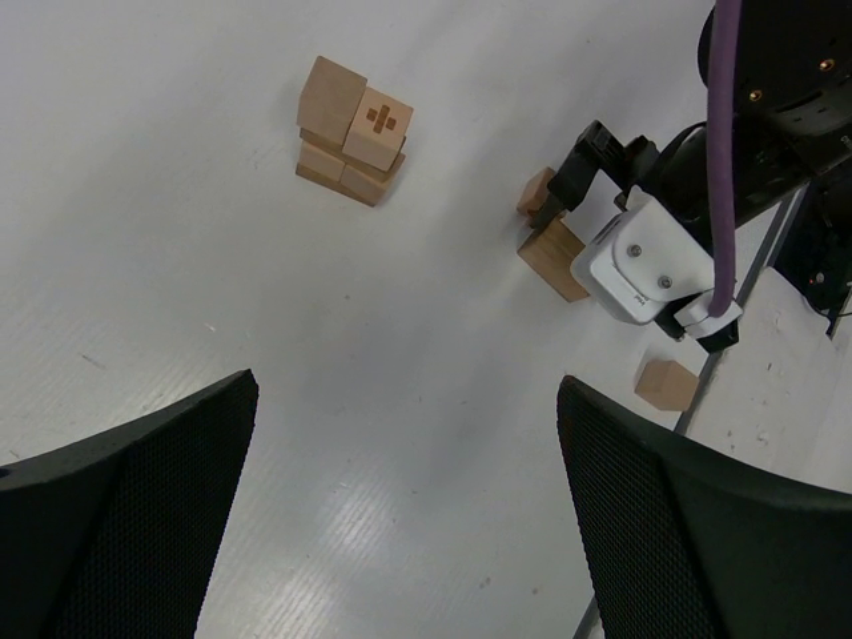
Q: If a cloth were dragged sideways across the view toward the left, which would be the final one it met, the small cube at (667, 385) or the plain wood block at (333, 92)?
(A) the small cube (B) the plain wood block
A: (B)
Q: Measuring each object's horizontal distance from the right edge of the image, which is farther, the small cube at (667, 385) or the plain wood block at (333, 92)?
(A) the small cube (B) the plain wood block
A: (B)
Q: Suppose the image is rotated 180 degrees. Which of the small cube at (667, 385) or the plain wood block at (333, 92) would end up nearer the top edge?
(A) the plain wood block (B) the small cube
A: (B)
